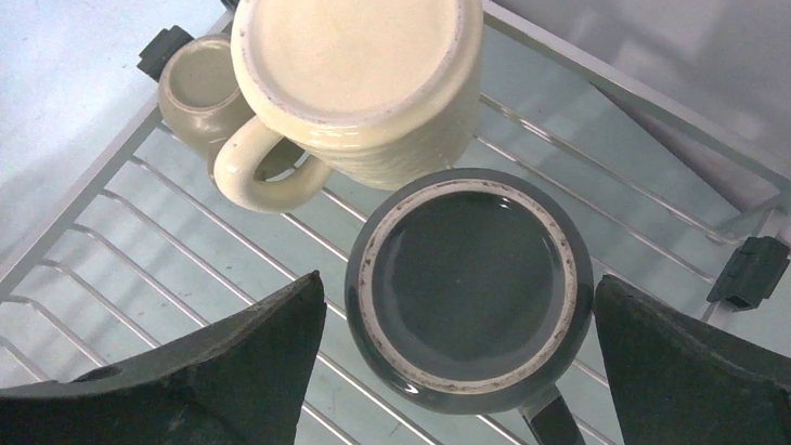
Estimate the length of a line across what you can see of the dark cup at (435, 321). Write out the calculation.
True span: about 6.9 cm
Opposite edges: (348, 320), (589, 324)
Apparent span = sqrt((589 - 348)^2 + (324 - 320)^2) = 241 px
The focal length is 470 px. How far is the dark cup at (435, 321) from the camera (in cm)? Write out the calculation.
Distance = focal length * true span / apparent span = 470 * 6.9 / 241 = 13.5 cm
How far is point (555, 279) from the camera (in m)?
0.136
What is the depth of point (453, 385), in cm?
12.6
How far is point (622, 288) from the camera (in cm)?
12.6
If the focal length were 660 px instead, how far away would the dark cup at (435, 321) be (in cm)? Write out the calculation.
Distance = focal length * true span / apparent span = 660 * 6.9 / 241 = 18.9 cm
